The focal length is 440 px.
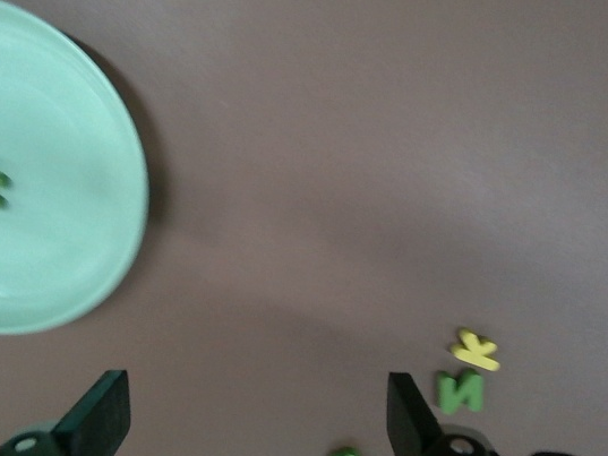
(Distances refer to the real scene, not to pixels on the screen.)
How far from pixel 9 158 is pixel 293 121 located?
0.590 feet

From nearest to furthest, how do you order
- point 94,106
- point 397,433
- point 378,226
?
point 397,433 < point 94,106 < point 378,226

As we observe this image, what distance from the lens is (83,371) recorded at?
0.310 metres

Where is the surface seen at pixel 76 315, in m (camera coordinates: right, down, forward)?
(-0.145, 0.055, 0.271)

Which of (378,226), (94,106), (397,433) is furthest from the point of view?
(378,226)

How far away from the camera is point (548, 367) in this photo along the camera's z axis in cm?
33.4

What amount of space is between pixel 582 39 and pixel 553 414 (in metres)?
0.271

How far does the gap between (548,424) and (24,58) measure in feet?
1.469

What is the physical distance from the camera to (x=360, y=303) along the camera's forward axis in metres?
0.311

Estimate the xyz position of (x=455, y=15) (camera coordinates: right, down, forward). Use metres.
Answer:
(0.091, -0.128, 0.266)

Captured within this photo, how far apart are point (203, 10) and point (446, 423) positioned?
0.338 metres

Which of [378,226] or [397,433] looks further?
[378,226]

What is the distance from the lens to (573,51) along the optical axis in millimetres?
276

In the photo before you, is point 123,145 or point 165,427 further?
point 165,427

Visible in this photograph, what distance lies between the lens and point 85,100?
10.18 inches

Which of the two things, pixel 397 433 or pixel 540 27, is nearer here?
pixel 397 433

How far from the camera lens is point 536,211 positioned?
301 mm

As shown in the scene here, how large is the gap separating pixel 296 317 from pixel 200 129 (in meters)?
0.143

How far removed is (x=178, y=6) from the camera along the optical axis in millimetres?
254

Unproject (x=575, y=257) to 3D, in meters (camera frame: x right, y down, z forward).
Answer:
(0.189, 0.021, 0.312)

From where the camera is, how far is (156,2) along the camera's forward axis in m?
0.253

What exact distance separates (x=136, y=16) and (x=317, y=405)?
0.291 m

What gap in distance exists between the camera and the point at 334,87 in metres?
0.272
